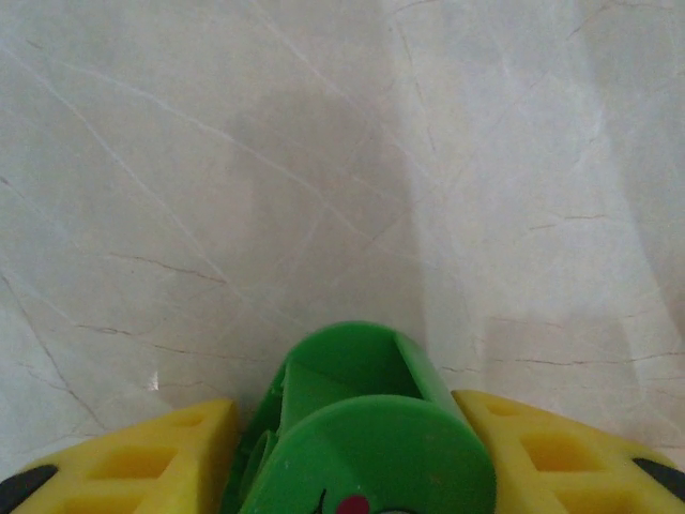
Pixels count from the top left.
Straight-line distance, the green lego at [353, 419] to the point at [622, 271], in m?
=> They're about 0.07 meters apart.
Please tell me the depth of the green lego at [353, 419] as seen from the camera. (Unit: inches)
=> Approximately 2 inches.
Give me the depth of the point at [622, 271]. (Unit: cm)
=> Around 9 centimeters.
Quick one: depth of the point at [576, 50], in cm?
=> Approximately 8 centimeters.
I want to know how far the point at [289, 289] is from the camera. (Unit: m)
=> About 0.09 meters from the camera.
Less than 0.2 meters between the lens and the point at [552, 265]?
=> Yes
